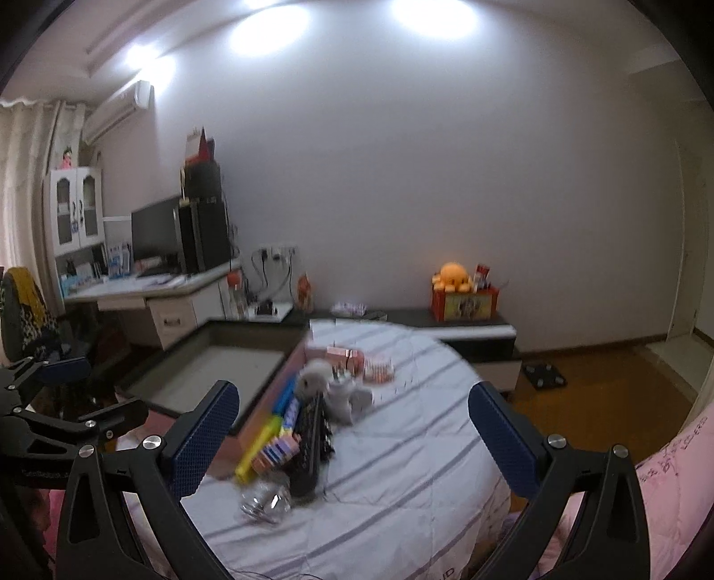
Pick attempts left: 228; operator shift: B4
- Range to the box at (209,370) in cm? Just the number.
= 43.4
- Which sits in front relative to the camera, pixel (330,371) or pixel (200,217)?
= pixel (330,371)
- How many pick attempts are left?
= There are 228 pick attempts left.
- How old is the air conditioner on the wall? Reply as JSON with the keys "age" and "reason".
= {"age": null, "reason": "The photo doesn't show how old the air conditioner is, so I can't tell."}
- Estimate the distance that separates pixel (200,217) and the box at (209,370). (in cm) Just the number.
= 103.6
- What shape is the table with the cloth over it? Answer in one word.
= Round
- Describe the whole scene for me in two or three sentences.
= This is a room in a home with plain pale walls and bright ceiling lights. A cloth-covered table in the foreground holds a large open box and a pile of assorted items, with two dark gripper jaws in front. Behind it are a desk with a monitor, a low cabinet along the wall and an air conditioner high on the left.
